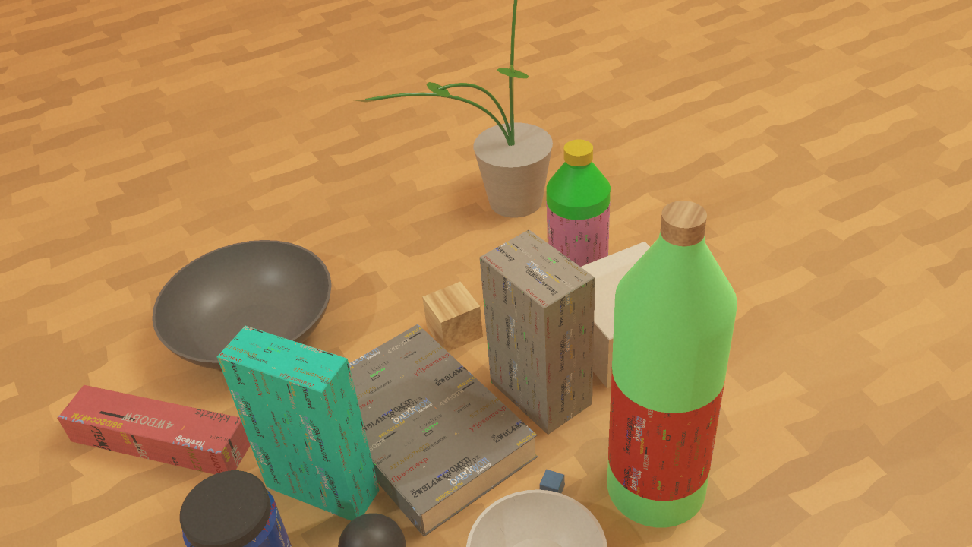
(1) Can you tell if the box seen at 155,430 is more than 140cm away from the camera?
Solution: No.
(2) Which lies at the greater depth: the block seen at 452,316 or point 894,159?
Solution: Point 894,159.
(3) Need depth of the book seen at 434,429 from the camera.
Solution: ~84.5cm.
(4) 50cm: is the bottle seen at 579,206 farther than that from the camera?
Solution: Yes.
(5) For this image, is point 700,472 less than 100cm away from the camera?
Solution: Yes.
(6) Does point 584,257 fall at a range of less than 200cm from the camera?
Solution: Yes.
